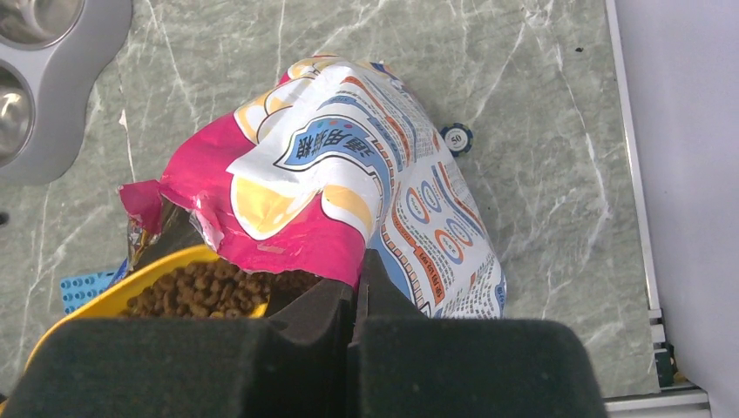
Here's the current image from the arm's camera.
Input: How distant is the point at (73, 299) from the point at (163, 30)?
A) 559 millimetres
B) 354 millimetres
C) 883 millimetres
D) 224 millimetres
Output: B)
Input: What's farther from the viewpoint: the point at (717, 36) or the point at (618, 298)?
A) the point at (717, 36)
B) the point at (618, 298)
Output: B)
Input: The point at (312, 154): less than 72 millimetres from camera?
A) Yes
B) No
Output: B)
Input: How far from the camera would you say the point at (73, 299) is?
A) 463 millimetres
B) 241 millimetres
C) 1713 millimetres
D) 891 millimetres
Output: A)
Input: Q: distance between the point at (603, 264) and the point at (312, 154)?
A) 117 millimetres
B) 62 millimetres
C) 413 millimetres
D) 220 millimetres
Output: C)
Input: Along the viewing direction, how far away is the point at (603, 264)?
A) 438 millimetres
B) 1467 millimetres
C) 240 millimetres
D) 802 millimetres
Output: A)
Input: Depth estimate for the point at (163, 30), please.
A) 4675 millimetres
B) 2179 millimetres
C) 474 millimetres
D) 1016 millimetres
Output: C)
